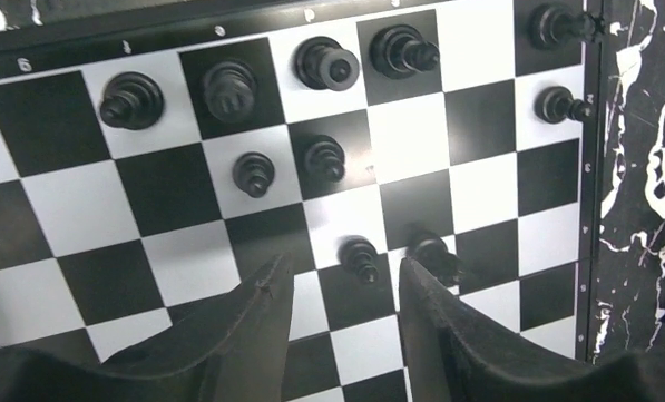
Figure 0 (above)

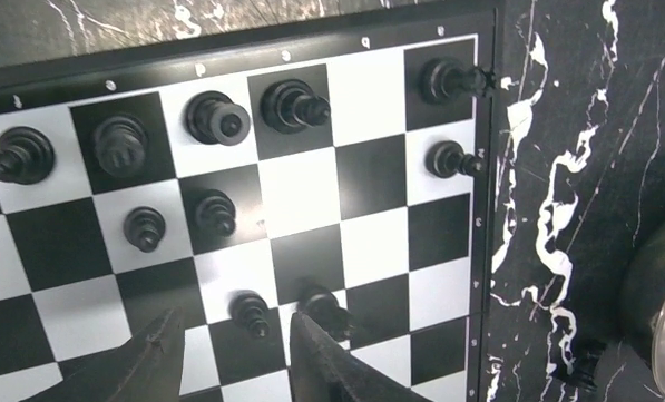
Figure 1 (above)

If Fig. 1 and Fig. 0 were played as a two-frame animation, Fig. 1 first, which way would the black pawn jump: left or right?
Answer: right
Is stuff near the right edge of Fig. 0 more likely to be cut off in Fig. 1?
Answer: no
